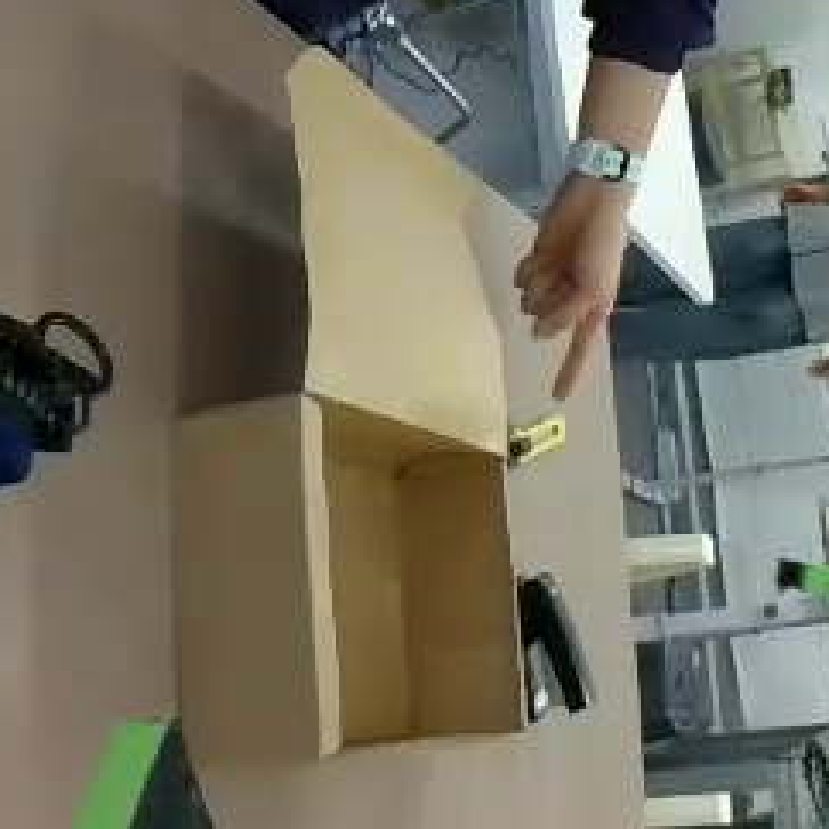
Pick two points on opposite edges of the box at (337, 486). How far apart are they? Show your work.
Real size ≈ 41.8 cm
Opposite edges: (311, 53), (354, 747)
Apparent size = √((354 - 311)² + (747 - 53)²) = 695 px
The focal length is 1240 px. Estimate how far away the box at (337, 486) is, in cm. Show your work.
Depth = focal length × real size / apparent size = 1240 × 41.8 / 695 = 74.6 cm
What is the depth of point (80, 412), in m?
0.467
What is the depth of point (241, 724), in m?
0.583
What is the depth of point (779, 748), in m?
2.686
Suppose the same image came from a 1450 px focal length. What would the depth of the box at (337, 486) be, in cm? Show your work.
Depth = focal length × real size / apparent size = 1450 × 41.8 / 695 = 87.2 cm
